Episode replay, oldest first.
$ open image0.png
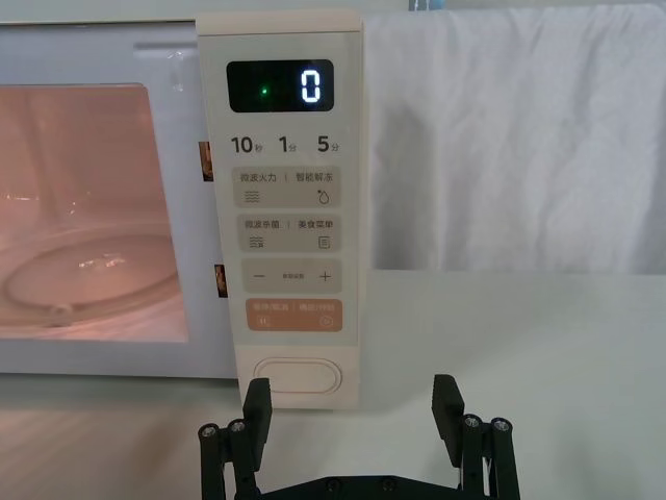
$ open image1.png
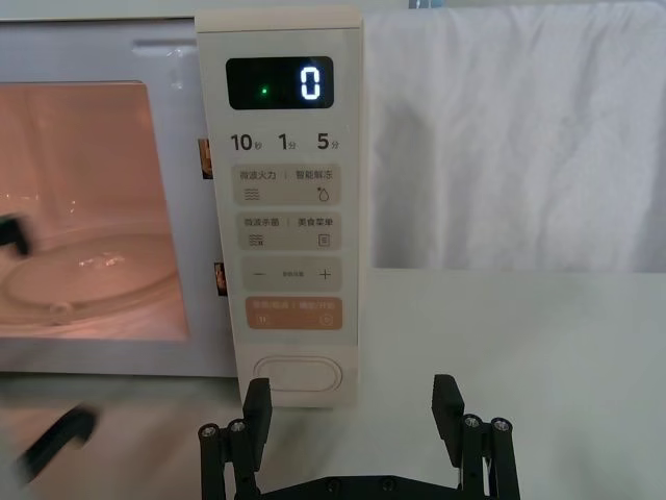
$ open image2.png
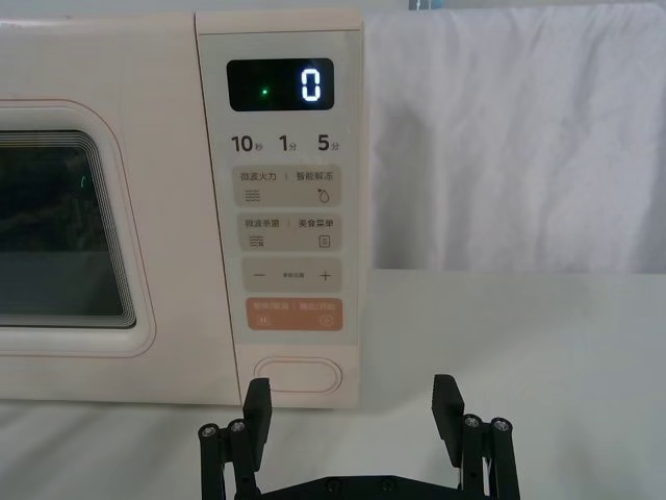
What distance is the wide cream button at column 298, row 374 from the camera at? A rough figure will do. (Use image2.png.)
Its depth is about 267 millimeters.
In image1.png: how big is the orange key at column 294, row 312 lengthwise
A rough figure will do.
close to 58 millimeters
